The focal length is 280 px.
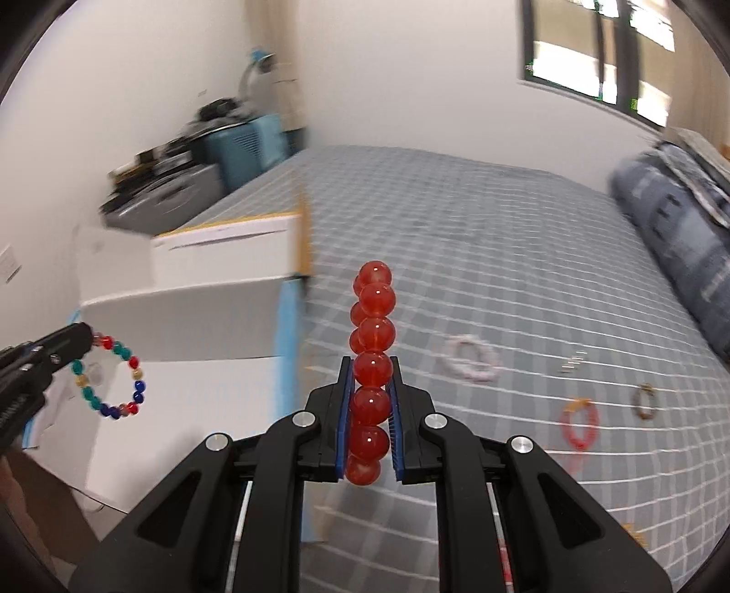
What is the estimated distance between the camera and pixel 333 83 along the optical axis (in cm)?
98.3

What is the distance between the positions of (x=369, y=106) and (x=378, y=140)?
0.164 metres

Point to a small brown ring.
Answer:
[643,402]

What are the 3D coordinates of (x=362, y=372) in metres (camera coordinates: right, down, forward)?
(-0.004, 0.027, 0.100)

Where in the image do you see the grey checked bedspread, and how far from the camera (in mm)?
[502,255], 556 mm

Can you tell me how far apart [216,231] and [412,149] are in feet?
2.975

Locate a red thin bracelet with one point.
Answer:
(580, 424)

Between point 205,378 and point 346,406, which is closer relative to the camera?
point 346,406

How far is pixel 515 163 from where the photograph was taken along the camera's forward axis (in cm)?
95.3

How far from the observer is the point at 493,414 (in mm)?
271

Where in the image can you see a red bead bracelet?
(372, 346)

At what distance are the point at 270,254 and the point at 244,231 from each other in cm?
6.9

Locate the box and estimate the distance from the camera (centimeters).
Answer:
(182, 310), 27.0 centimeters

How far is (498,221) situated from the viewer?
690 mm

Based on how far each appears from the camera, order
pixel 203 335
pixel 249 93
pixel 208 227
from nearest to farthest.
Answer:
pixel 203 335, pixel 208 227, pixel 249 93

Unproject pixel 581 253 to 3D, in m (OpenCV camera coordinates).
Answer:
(0.541, -0.112, 0.578)

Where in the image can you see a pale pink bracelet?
(472, 358)

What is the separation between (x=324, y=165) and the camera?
100.8 cm

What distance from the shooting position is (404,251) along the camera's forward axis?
0.559 m

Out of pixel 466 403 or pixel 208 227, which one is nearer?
pixel 466 403

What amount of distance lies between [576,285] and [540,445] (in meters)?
0.391

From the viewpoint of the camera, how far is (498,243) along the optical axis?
0.598 meters

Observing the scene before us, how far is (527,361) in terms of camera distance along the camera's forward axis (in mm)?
328
